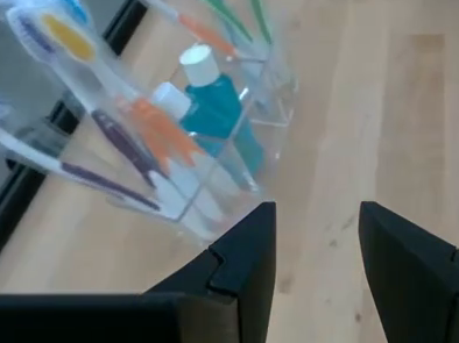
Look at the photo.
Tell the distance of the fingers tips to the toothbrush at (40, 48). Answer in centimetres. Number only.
16.8
